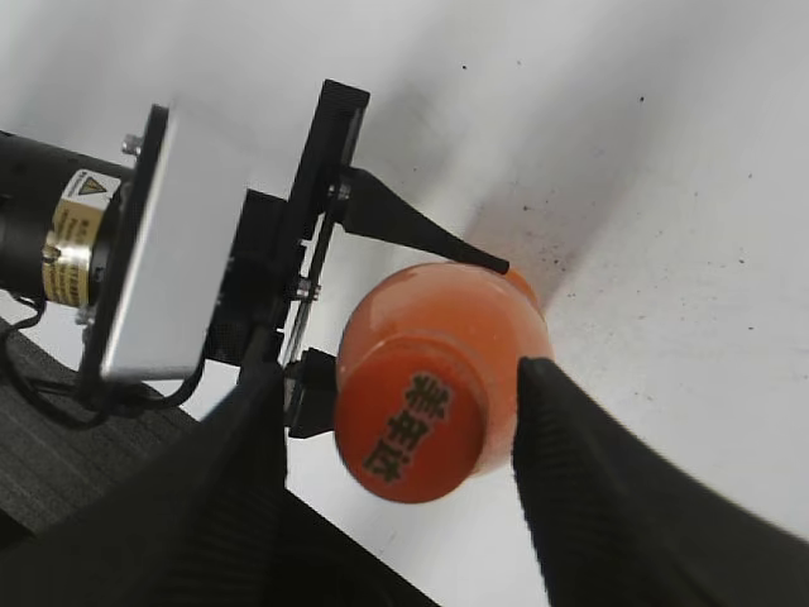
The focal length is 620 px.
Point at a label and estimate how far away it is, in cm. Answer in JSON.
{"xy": [89, 192], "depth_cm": 21.6}
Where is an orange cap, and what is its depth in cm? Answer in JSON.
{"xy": [411, 404], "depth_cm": 11.4}
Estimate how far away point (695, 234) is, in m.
0.331
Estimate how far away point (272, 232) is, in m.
0.221
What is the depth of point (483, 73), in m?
0.347
